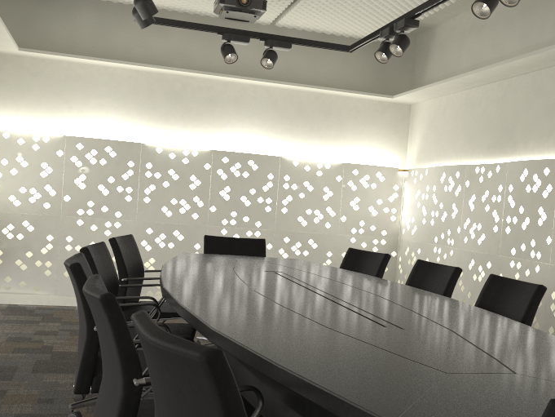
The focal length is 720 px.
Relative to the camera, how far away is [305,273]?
12.0ft

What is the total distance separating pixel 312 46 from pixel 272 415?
3.12 meters

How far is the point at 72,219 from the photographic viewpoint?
6026 mm

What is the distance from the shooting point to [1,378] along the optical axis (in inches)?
148

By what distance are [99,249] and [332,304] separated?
1.31 metres

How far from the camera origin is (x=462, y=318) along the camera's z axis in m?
2.46

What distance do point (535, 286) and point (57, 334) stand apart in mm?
3314

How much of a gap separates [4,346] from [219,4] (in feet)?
8.49

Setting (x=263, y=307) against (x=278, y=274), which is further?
(x=278, y=274)

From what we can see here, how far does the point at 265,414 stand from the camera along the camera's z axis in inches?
93.4

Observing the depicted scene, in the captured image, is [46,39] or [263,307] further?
[46,39]

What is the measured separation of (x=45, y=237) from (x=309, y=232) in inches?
87.2

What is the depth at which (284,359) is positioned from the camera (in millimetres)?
1623

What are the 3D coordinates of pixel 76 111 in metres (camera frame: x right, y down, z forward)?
(-1.66, -0.80, 6.14)

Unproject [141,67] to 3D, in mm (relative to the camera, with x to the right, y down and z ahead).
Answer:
(-1112, -1153, 6065)

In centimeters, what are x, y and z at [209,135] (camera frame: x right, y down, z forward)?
(-59, -64, 639)

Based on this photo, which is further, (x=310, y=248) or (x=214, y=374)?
(x=310, y=248)

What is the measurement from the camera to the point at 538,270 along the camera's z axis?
181 inches

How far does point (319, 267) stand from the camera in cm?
412

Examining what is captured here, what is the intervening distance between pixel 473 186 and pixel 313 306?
323cm

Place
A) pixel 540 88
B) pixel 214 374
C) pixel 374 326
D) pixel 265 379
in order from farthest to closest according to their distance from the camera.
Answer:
pixel 540 88, pixel 265 379, pixel 374 326, pixel 214 374

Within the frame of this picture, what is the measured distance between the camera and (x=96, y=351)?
8.09 ft

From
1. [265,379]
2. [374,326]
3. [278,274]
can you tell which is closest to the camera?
[374,326]
